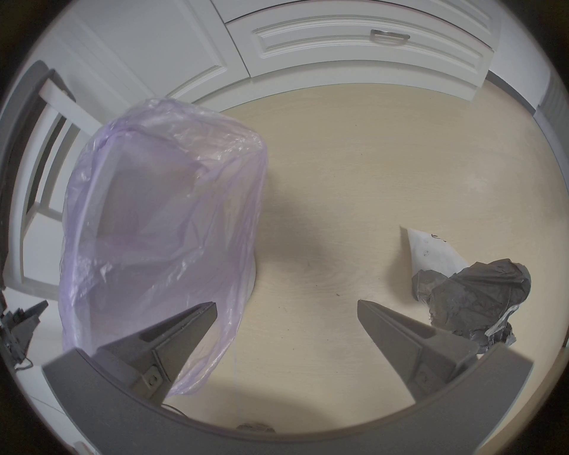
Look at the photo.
Out of pixel (355,182) and pixel (355,267), closest to the camera is pixel (355,267).
The photo places pixel (327,276) at a depth of 0.23 m.
The distance separating pixel (383,102) and pixel (355,267) is roughly 0.43 m.
Of pixel (383,102) and pixel (259,310), the camera is closer to pixel (259,310).
From where the picture was taken, pixel (369,135) is about 0.28 m away.
From the lens, pixel (293,217) is about 0.27 m away.
Pixel (355,182) lies at a distance from pixel (327,276) of about 0.17 m.
